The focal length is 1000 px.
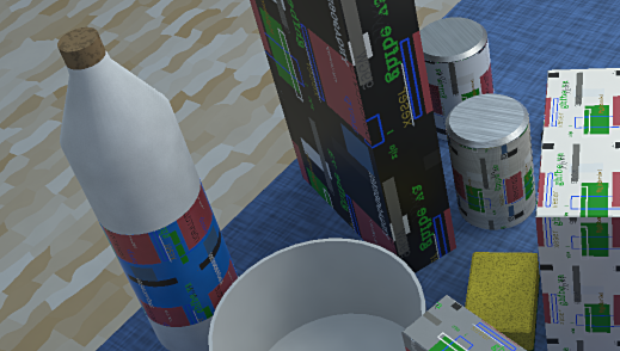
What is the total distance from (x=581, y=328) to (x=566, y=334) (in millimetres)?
13

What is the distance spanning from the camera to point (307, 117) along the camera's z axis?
3.011 ft

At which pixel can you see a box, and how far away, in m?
(348, 69), 0.760 m

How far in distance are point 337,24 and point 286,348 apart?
0.978 feet

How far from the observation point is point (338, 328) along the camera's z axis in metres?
0.87

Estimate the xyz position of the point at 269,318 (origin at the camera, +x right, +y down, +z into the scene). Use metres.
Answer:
(-0.035, 0.122, 0.860)

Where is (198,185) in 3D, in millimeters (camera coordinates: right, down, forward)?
(-90, 8, 817)

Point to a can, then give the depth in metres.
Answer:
(455,65), 0.957 metres

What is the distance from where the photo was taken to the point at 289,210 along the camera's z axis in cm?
100.7

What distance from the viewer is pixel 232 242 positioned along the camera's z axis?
3.249ft

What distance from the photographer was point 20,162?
228.2 cm

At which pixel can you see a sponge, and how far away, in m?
(505, 294), 0.825 m

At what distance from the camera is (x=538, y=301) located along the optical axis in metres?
0.85

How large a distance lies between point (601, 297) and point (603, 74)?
0.558 feet

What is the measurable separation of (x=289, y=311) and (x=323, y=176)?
15.6cm

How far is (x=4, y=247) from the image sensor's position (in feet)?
6.81

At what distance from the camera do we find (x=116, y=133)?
0.74 metres
